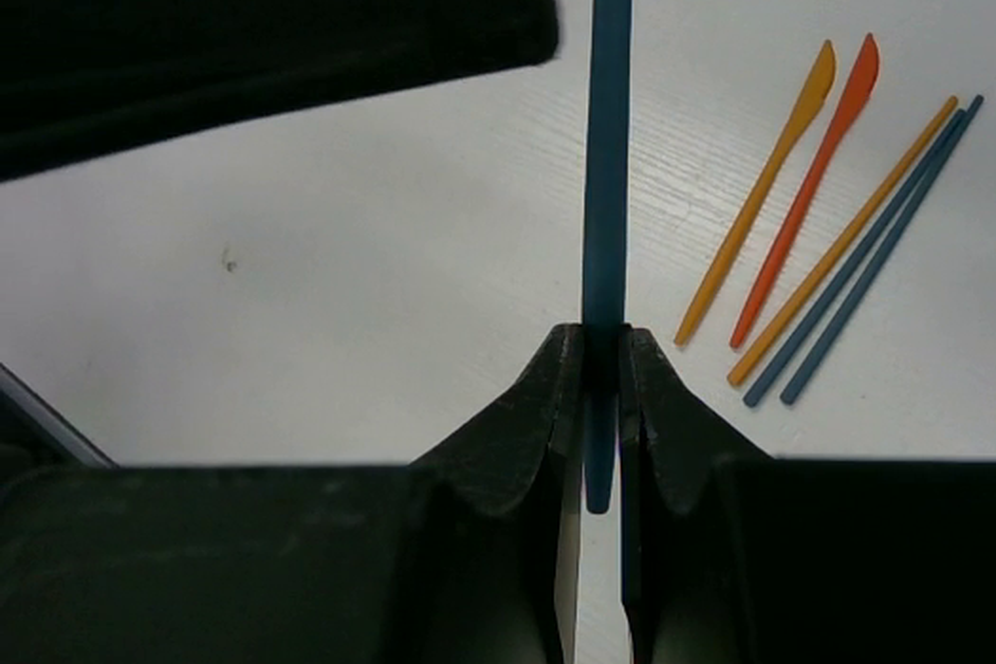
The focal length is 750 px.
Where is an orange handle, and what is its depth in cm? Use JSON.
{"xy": [862, 78], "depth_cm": 40.1}
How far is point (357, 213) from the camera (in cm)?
46.4
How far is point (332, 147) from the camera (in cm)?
48.5
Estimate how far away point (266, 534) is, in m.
0.032
